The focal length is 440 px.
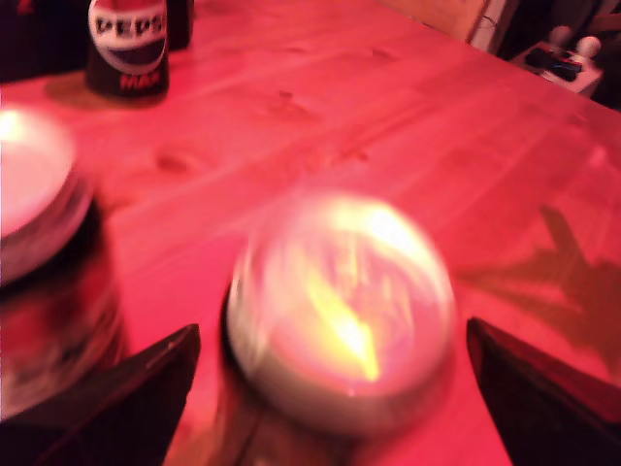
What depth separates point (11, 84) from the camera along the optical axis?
1.153ft

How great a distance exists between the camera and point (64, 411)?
0.084 m

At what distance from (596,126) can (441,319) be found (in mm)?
508

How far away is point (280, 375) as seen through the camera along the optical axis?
0.095 m

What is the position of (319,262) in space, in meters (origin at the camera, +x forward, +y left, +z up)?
(0.109, -0.001, -0.006)

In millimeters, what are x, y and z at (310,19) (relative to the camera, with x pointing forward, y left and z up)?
(585, 9, 290)

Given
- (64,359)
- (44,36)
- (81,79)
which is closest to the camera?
(64,359)

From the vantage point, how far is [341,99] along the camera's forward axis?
437 millimetres

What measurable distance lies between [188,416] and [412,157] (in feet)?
0.908

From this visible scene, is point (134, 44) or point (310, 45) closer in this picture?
point (134, 44)

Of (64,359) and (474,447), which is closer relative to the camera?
(64,359)

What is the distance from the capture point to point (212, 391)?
0.659ft

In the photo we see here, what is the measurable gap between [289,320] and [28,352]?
0.262 feet

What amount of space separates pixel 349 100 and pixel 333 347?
0.380 m

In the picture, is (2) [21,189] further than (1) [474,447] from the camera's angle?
No

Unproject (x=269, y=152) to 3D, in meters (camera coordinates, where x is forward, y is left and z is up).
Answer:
(0.347, 0.038, 0.068)

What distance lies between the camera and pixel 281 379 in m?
0.095

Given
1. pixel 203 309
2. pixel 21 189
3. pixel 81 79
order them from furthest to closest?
pixel 81 79, pixel 203 309, pixel 21 189

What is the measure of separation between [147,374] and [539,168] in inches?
15.78

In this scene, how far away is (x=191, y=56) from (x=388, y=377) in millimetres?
434

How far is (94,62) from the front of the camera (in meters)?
0.330

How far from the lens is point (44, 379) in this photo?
13.3 centimetres

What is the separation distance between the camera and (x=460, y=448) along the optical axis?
0.203m
